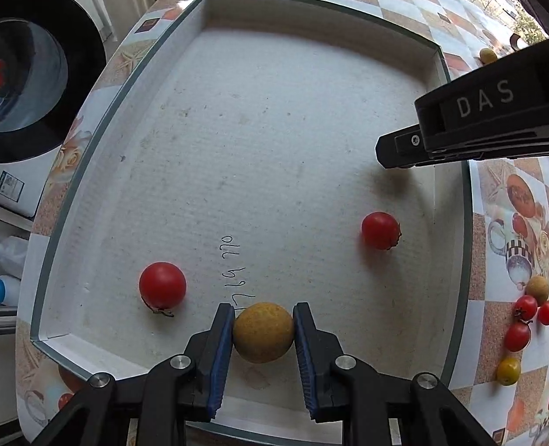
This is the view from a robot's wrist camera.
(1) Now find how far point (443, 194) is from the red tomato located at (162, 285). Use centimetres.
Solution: Around 17.1 cm.
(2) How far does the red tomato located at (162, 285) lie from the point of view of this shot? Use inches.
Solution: It's 4.4 in away.
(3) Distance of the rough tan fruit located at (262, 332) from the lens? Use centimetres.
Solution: 10.0 cm.
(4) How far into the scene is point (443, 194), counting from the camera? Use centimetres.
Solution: 15.0 cm from the camera.
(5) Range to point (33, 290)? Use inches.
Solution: Approximately 4.9 in.
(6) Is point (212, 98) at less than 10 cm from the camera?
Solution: No
